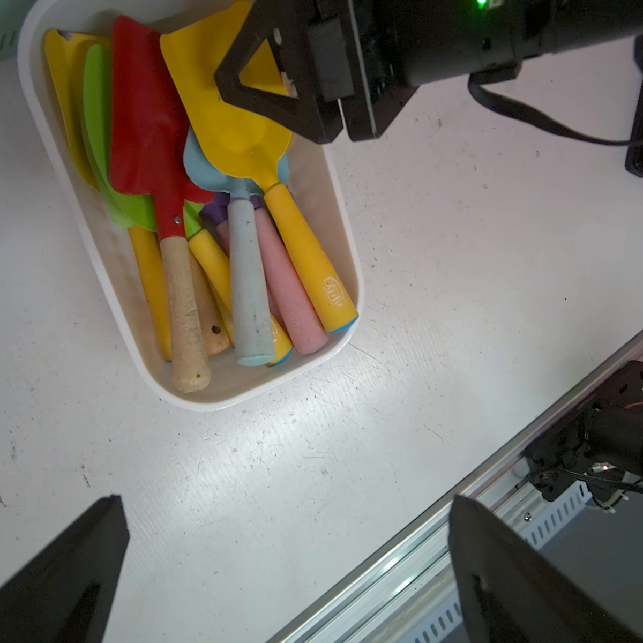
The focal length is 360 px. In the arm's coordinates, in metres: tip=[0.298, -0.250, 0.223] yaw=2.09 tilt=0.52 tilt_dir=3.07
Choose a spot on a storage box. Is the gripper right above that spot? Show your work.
Storage box: pixel (237, 382)
Going straight down, the gripper lands at: (215, 386)
Error right in the picture ≈ 0.016 m
Error up in the picture ≈ 0.001 m
Picture right, in the arm's axes = (cos(yaw), sin(yaw)) = (cos(2.09), sin(2.09)) = (-0.496, 0.868)
Picture up, in the arm's axes = (-sin(yaw), cos(yaw)) = (-0.868, -0.496)
Move = error right * picture right + error up * picture up = 0.016 * (-0.496, 0.868) + 0.001 * (-0.868, -0.496) = (-0.009, 0.013) m
Goal = tip + move = (0.298, -0.250) + (-0.009, 0.013) = (0.289, -0.237) m
Length of the move = sqrt((-0.009)^2 + 0.013^2) = 0.016 m
Lined up (within 0.02 m)? 0.016 < 0.02, so yes
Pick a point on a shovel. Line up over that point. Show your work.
Shovel: pixel (148, 117)
Going straight down, the gripper lands at: (215, 386)
Error right in the picture ≈ -0.039 m
Error up in the picture ≈ 0.157 m
Picture right, in the arm's axes = (cos(yaw), sin(yaw)) = (cos(2.09), sin(2.09)) = (-0.496, 0.868)
Picture up, in the arm's axes = (-sin(yaw), cos(yaw)) = (-0.868, -0.496)
Move = error right * picture right + error up * picture up = -0.039 * (-0.496, 0.868) + 0.157 * (-0.868, -0.496) = (-0.117, -0.112) m
Goal = tip + move = (0.298, -0.250) + (-0.117, -0.112) = (0.181, -0.362) m
Length of the move = sqrt((-0.117)^2 + (-0.112)^2) = 0.162 m
Lined up to begin with (within 0.02 m)? 0.162 >= 0.02, so no
